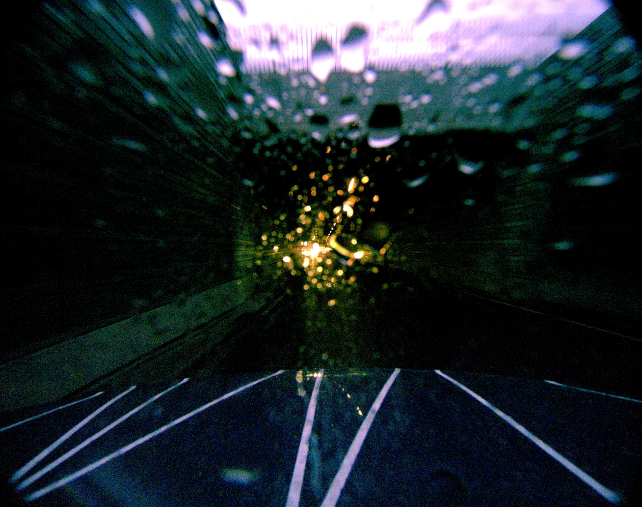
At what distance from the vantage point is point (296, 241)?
74.8 ft

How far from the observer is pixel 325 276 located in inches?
599

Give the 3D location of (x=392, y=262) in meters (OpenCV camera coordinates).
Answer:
(5.89, 0.52, 18.98)

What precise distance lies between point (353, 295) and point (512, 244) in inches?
204

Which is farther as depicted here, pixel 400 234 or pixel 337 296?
pixel 400 234

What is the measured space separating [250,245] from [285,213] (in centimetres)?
855

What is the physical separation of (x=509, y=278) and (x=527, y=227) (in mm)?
1593

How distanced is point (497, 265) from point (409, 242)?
791cm

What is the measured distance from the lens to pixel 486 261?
7.76 meters

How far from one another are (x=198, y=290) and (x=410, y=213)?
1370 cm

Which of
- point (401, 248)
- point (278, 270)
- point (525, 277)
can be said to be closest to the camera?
point (525, 277)

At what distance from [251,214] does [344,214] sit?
1237cm

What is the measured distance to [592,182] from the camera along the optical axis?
4.99 metres

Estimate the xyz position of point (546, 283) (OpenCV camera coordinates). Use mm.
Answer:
(5670, 703, 5702)

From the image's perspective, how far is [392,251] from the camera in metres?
18.7

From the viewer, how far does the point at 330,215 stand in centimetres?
2143

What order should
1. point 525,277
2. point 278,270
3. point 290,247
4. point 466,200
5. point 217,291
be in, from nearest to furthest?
point 217,291
point 525,277
point 466,200
point 278,270
point 290,247

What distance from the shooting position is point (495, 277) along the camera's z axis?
24.6ft

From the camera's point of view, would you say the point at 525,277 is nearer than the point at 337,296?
Yes

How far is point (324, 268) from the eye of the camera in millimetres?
21014

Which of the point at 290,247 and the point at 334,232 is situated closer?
the point at 290,247

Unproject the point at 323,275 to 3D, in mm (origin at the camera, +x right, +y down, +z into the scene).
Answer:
(58, 1329, 15061)

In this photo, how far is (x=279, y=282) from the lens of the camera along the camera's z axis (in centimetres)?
1228
